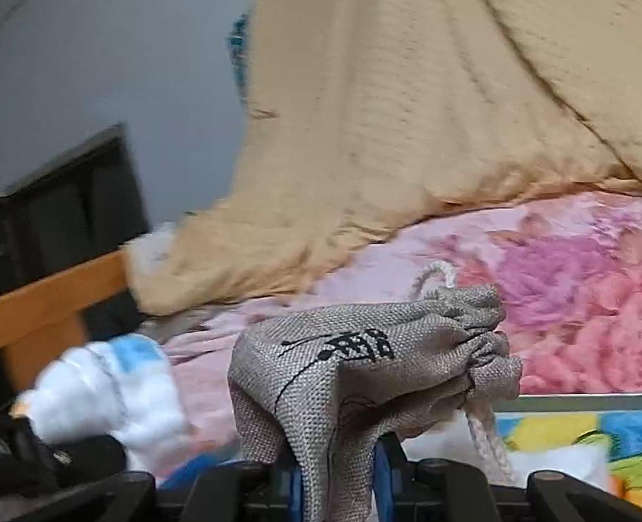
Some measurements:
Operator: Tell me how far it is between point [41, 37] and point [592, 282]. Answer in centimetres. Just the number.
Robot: 196.8
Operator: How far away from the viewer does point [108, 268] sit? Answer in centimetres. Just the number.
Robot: 69.2
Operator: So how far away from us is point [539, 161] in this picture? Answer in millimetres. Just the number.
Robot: 578
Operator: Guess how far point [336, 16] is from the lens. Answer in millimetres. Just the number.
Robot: 978
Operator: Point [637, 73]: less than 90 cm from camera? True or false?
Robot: True.
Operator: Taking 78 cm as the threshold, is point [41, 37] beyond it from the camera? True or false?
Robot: True.
